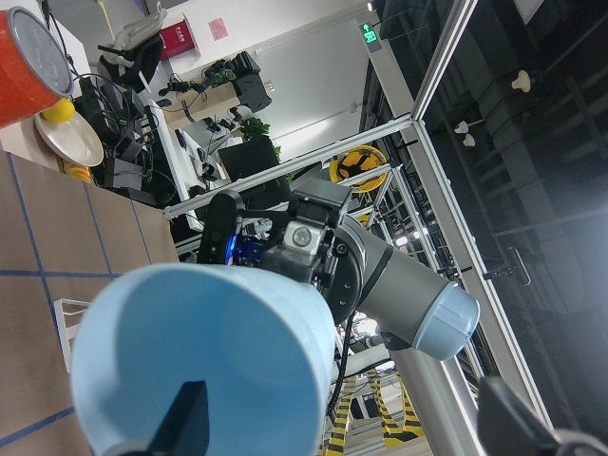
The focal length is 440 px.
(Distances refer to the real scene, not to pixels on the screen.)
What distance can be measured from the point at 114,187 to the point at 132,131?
193mm

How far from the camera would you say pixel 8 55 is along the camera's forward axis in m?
0.712

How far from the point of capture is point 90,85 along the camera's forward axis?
1.229 m

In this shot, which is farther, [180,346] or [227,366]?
[227,366]

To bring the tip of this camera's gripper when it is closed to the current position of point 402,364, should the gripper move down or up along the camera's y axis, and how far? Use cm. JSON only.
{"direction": "down", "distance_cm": 10.8}

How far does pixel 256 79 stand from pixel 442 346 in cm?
204.4

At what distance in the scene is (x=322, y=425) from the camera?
0.140 meters

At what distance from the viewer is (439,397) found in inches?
20.69

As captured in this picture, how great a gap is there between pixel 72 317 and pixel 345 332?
61.8 centimetres

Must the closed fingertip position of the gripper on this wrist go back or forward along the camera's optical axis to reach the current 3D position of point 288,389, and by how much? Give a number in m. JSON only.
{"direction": "forward", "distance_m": 0.029}

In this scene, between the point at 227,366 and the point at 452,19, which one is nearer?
the point at 227,366

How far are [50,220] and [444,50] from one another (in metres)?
0.968

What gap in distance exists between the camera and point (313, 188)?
239mm

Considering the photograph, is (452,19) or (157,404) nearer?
(157,404)

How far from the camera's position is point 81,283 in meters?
0.885

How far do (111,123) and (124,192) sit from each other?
196 millimetres

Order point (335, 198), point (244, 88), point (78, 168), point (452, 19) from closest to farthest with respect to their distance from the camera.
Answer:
point (335, 198) < point (452, 19) < point (78, 168) < point (244, 88)

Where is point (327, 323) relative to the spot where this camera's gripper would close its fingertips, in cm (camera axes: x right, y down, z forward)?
(-0.4, -2.0, 1.8)

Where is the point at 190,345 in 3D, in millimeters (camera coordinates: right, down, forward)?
(-47, 47, 179)

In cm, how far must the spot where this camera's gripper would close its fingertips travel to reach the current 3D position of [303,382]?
2.7

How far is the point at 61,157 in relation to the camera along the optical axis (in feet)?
3.507

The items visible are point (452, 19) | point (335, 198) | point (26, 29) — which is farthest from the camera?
point (452, 19)

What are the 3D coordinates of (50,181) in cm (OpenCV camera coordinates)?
(-52.9, -9.9, 91.0)

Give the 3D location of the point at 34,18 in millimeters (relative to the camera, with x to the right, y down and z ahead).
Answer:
(-497, -387, 801)

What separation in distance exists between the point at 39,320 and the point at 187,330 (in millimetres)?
690

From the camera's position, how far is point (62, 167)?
3.498 ft

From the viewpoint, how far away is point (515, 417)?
0.119 m
